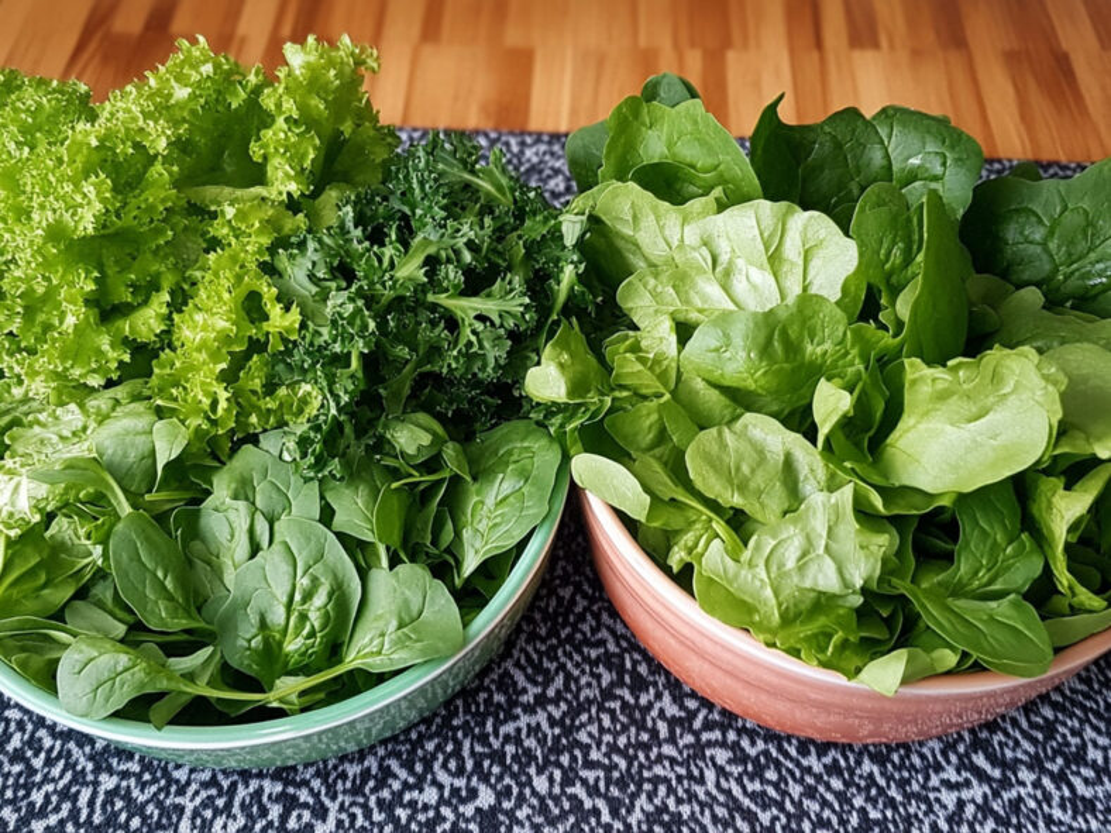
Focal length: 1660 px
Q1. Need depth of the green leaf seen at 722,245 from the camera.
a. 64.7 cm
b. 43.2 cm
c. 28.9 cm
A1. a

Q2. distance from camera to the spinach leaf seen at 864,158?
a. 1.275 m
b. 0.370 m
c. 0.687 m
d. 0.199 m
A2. c

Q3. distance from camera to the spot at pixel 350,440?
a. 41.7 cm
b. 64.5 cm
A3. b

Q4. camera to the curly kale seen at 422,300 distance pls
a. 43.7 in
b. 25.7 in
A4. b

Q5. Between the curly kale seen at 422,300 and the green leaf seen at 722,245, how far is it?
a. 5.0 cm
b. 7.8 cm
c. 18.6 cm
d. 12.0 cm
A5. d

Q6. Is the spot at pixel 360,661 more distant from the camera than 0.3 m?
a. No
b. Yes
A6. b

